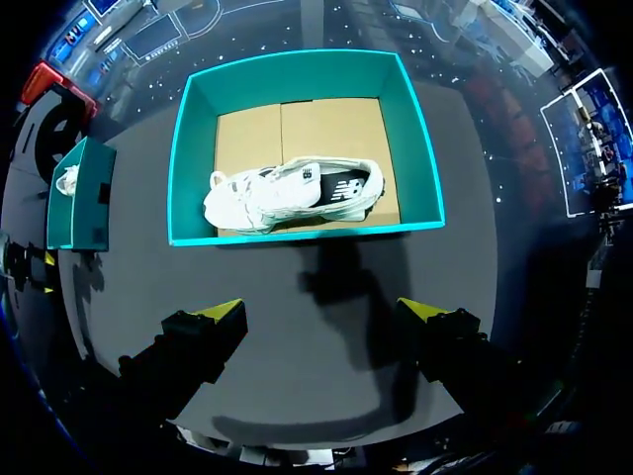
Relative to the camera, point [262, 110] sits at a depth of 37.8 cm.
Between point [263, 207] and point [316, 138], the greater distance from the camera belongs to point [316, 138].
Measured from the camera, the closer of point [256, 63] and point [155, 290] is point [256, 63].
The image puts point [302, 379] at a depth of 35.4 cm.
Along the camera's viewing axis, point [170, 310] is 35.7 cm out.
